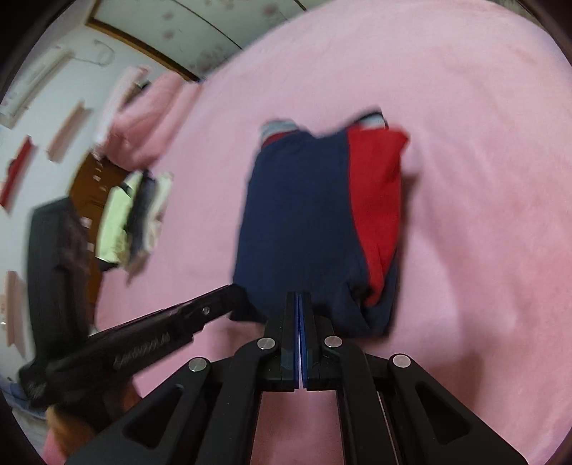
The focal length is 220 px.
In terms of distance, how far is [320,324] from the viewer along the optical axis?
92mm

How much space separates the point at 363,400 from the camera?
0.154 feet

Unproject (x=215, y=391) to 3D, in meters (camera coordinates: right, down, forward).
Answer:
(-0.026, 0.054, 0.060)

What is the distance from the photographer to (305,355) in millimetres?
74

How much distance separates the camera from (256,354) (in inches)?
2.78

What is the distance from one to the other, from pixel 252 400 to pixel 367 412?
0.032m

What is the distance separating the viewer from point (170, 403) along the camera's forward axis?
4.6 cm

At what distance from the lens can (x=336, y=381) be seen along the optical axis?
0.208 feet

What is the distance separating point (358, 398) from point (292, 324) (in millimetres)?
47

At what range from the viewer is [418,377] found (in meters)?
0.053

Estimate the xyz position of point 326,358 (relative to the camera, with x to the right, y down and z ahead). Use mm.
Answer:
(14, 46, 73)

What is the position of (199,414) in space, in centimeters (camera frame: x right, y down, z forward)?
(-2.7, 5.4, 4.6)

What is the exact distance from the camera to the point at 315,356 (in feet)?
0.236

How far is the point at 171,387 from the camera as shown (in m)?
0.050
